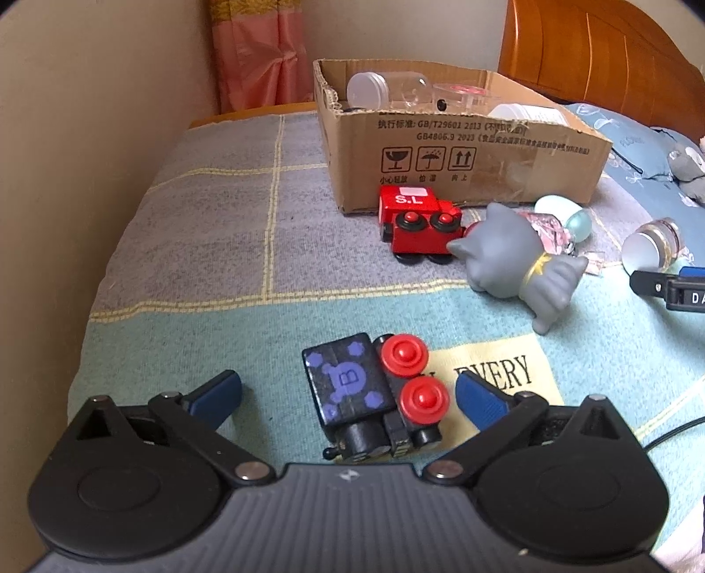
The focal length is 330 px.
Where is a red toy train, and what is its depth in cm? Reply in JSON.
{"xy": [419, 223], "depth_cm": 18.3}
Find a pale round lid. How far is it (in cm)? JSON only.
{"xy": [368, 90], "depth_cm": 29.2}
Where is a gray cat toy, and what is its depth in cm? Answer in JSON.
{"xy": [502, 253], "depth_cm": 15.8}
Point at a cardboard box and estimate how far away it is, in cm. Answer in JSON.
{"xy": [510, 161], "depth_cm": 20.8}
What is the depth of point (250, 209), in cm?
23.5
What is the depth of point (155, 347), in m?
0.157
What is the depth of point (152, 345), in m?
0.157
